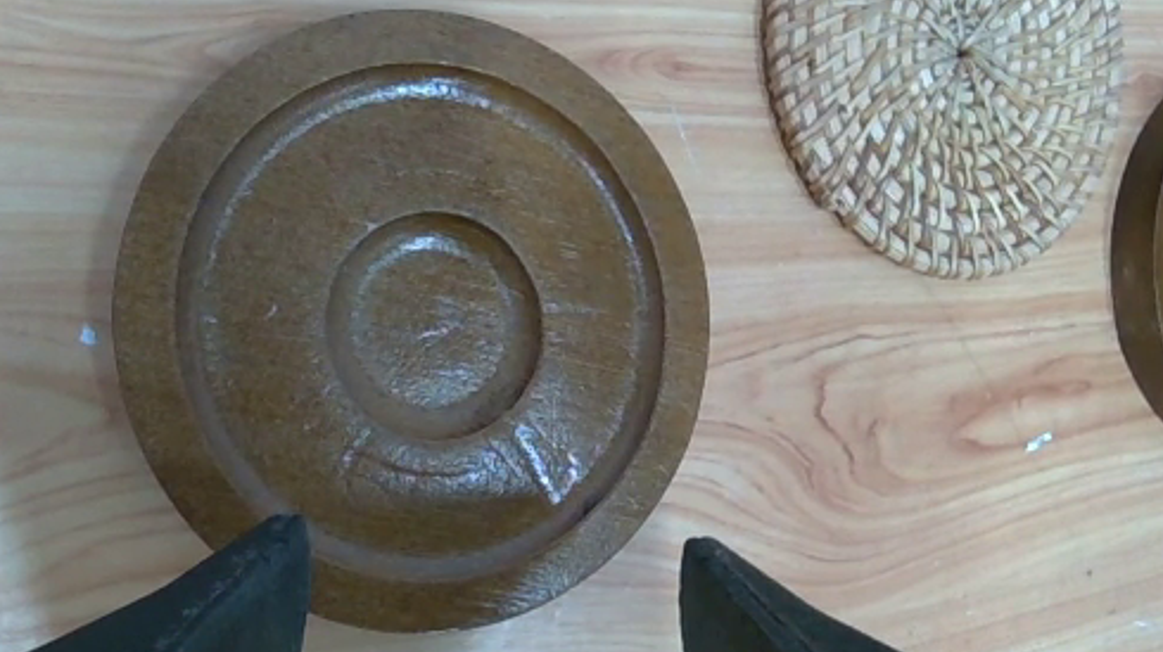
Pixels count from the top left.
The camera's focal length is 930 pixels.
### Let's figure out how wide the dark brown round wooden coaster at <411, 302> is. [cm]
11.0 centimetres

### ok so the dark brown round wooden coaster at <411, 302> and the light woven coaster at <943, 13>, which one is further away from the camera in this shot
the light woven coaster

